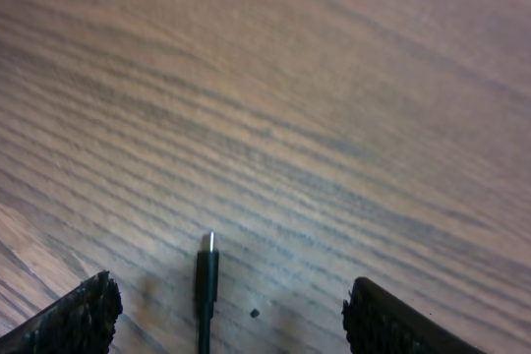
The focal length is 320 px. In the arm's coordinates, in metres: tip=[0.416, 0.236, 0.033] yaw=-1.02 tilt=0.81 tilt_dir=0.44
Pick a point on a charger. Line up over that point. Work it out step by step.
Charger: pixel (208, 285)
Spot straight below the gripper: (225, 295)
Error right in the image: about -0.007 m
Error up in the image: about 0.004 m
Image right, in the arm's axes = (cos(yaw), sin(yaw)) = (cos(-1.02), sin(-1.02)) = (0.523, -0.852)
Image up, in the arm's axes = (-sin(yaw), cos(yaw)) = (0.852, 0.523)
Move = error right * image right + error up * image up = -0.007 * (0.523, -0.852) + 0.004 * (0.852, 0.523) = (0.000, 0.008) m
Goal = tip + move = (0.416, 0.236) + (0.000, 0.008) = (0.416, 0.244) m
Distance to move = sqrt(0.000^2 + 0.008^2) = 0.008 m
Lined up before moving (within 0.02 m)? 0.008 < 0.02, so yes
